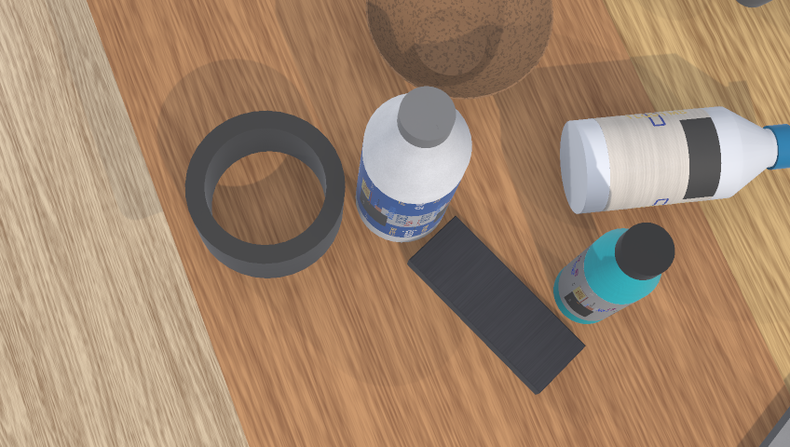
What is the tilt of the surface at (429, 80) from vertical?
38°.
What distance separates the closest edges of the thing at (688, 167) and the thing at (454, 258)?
5.8 cm.
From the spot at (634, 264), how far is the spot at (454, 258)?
14.8 cm.
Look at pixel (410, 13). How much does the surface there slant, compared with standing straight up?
39°.
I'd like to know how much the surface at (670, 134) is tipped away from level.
13°.
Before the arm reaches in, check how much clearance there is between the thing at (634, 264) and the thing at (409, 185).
8.7 cm.
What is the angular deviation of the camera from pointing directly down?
14°.
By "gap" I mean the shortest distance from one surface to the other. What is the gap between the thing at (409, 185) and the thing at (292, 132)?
0.9 cm.
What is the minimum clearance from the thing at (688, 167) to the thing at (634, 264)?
2.6 cm.
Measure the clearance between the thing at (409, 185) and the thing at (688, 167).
8.1 cm.
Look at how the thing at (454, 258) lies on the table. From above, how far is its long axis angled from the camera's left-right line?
46°.
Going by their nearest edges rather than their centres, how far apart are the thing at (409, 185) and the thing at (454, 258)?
0.4 cm.
